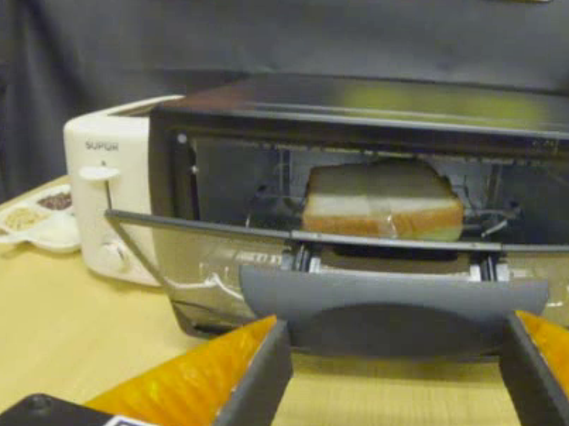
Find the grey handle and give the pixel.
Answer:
(390,311)

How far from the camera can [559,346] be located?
0.115 m

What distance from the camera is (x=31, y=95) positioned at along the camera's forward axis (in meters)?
0.797

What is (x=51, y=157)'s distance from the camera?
32.72 inches

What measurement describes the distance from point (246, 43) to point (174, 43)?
0.130 meters

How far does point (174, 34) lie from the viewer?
0.722m

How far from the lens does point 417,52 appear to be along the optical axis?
655 mm

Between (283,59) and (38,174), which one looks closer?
(283,59)

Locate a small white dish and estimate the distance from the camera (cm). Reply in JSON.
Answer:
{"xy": [41, 215], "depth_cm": 51.1}

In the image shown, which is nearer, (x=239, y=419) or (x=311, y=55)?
(x=239, y=419)

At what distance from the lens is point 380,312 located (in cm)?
14.7

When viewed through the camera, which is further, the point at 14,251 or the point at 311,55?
the point at 311,55

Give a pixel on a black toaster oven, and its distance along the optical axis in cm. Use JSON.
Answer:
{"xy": [418, 120], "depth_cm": 22.3}

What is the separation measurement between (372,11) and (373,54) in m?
0.081

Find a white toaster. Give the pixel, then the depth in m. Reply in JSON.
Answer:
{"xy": [108, 189], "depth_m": 0.374}

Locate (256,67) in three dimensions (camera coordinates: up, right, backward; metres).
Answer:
(0.265, -0.054, -0.712)

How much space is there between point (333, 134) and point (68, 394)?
0.874 ft

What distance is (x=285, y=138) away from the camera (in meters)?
0.237

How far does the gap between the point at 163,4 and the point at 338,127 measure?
648 millimetres

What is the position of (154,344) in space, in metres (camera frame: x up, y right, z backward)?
(-0.115, -0.103, -0.333)

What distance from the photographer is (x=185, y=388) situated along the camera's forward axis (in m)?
0.115
